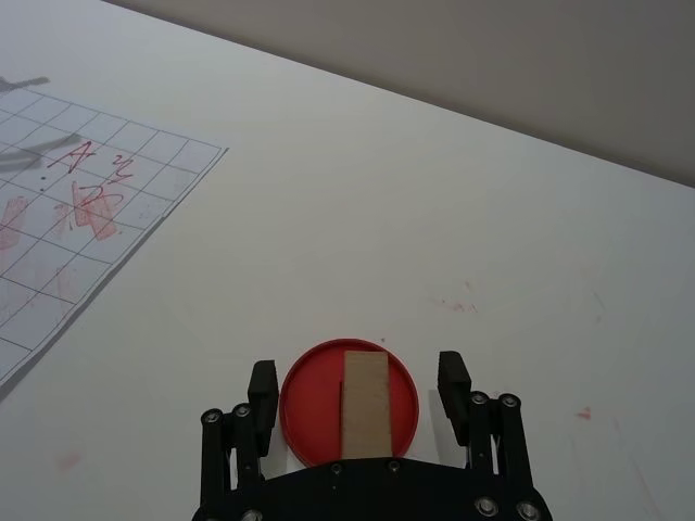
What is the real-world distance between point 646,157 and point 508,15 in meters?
0.156

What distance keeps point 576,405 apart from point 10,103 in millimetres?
424

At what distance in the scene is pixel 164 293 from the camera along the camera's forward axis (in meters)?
0.231

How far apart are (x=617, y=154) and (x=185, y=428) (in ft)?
1.183

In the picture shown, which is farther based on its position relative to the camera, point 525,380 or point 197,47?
point 197,47

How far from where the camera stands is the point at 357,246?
26.0 cm

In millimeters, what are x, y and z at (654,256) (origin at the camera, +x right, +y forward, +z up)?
(200, 277, 2)

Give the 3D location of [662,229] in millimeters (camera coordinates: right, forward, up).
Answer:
(216, 291, 21)

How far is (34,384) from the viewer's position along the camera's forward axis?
0.199 metres

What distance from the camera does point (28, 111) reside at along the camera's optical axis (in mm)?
311

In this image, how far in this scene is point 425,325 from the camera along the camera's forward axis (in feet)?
0.770

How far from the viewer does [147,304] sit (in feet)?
0.742

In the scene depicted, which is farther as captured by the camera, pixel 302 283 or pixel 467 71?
pixel 467 71

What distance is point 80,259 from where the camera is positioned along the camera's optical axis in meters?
0.244

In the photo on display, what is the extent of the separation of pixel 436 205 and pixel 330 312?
10.7 centimetres

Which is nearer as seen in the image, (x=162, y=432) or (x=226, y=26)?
(x=162, y=432)

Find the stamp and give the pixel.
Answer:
(364, 402)

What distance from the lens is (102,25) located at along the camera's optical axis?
36.6 centimetres
